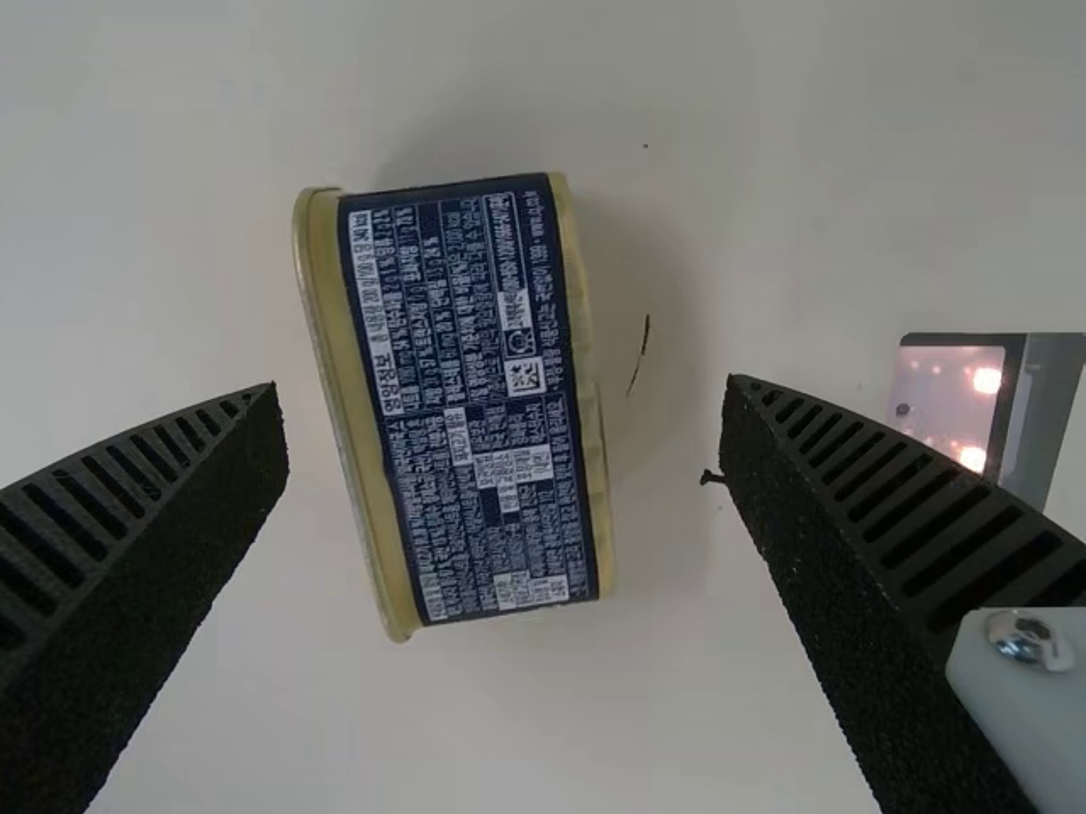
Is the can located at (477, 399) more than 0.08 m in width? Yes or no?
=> No.
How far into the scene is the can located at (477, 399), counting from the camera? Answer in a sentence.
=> The can located at (477, 399) lies at roughly 0.127 m from the camera.
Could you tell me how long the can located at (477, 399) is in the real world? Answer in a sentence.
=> In real life, the can located at (477, 399) is about 0.088 m long.
